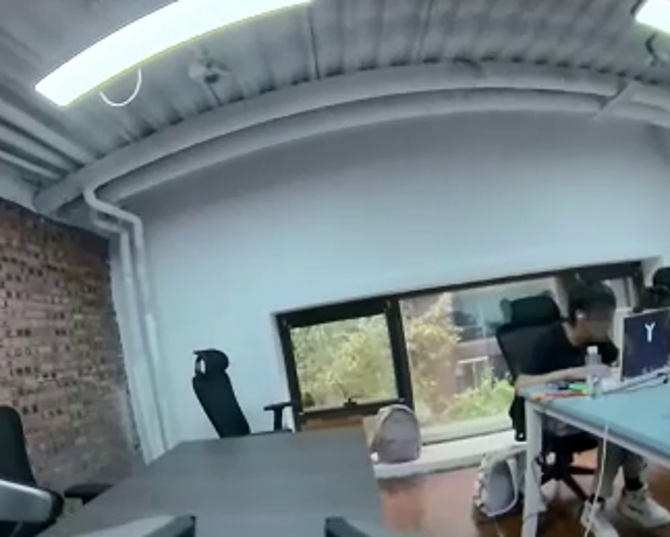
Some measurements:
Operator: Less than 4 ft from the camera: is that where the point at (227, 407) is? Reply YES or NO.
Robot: NO.
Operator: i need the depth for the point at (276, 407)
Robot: Around 5.7 ft.
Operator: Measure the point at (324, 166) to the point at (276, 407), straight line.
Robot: Around 5.7 ft.
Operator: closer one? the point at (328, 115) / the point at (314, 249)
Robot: The point at (328, 115).
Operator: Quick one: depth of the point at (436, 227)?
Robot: Around 7.6 ft.
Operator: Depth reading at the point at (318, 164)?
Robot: Around 7.9 ft.
